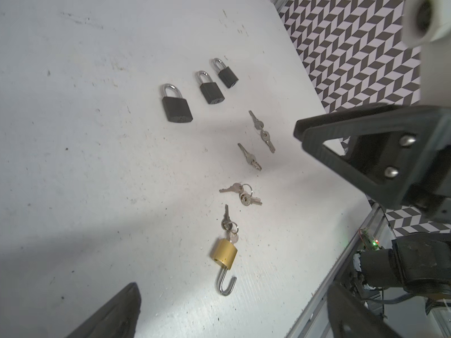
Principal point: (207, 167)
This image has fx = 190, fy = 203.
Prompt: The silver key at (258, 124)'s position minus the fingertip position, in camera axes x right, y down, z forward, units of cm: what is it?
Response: [5.4, -15.6, 25.6]

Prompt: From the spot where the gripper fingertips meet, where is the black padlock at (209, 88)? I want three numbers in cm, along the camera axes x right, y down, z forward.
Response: [-3.1, -19.3, 20.2]

